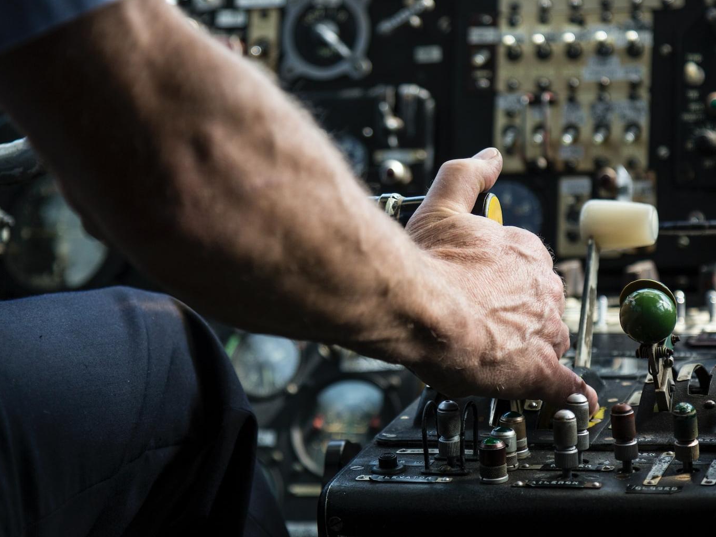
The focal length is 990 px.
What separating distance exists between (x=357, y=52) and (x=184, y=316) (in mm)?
2462

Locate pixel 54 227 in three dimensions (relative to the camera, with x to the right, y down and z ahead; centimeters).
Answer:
(-102, -14, 331)

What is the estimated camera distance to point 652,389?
0.88m

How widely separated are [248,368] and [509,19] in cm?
135

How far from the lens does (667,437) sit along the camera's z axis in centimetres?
81

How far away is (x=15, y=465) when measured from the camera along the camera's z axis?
2.18 feet

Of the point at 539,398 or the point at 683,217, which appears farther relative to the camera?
the point at 683,217

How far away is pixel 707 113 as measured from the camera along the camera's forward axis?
9.05ft

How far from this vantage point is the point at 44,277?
3.27 meters

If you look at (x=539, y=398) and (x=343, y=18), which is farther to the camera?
(x=343, y=18)

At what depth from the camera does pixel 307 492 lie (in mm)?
2915

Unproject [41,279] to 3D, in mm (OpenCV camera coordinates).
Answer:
(-1050, 37, 3271)

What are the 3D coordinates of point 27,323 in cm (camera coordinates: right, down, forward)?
(-25, 4, 76)

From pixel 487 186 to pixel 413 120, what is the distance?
88.3 inches

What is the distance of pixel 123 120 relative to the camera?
461 mm

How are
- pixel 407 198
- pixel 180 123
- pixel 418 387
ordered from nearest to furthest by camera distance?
1. pixel 180 123
2. pixel 407 198
3. pixel 418 387

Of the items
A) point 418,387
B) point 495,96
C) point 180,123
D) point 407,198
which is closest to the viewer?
point 180,123

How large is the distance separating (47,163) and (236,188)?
10cm

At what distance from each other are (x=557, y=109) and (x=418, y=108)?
0.43 meters

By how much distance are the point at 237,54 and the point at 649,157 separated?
2.50 meters

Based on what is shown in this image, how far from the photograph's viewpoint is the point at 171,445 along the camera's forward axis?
0.81m

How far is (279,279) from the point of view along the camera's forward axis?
54cm

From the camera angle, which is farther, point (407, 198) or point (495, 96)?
point (495, 96)
